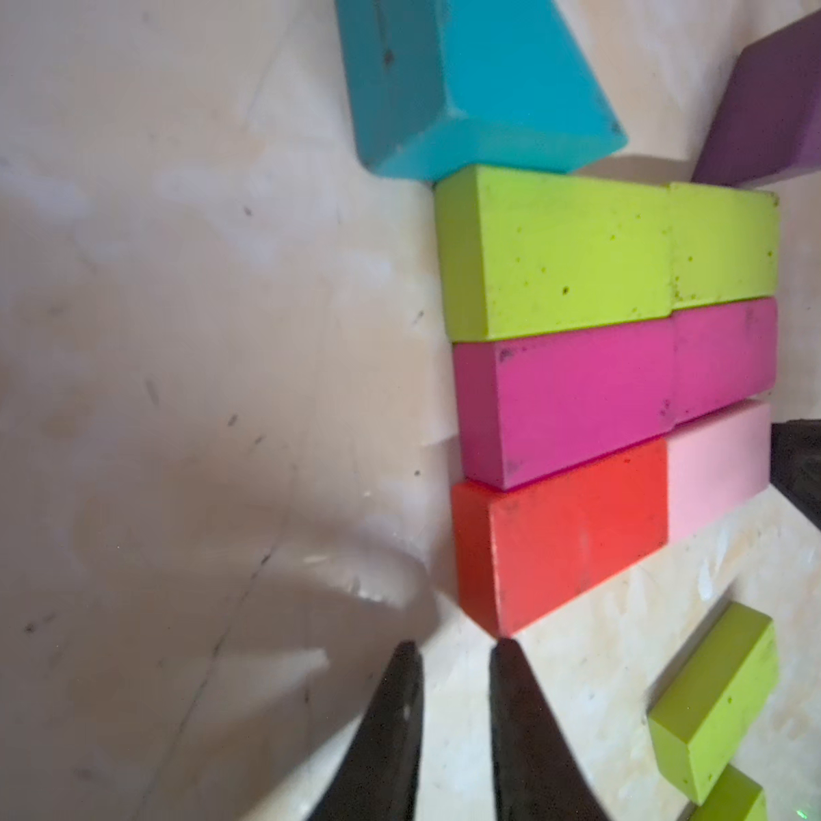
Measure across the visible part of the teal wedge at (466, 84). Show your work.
True size ≈ 4.1 cm
Endpoints: (347, 93), (595, 76)
Size in pixels = sqrt((595 - 347)^2 + (93 - 76)^2) = 249 px
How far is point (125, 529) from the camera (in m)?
0.070
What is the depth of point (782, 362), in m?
0.190
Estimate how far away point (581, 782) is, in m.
0.061
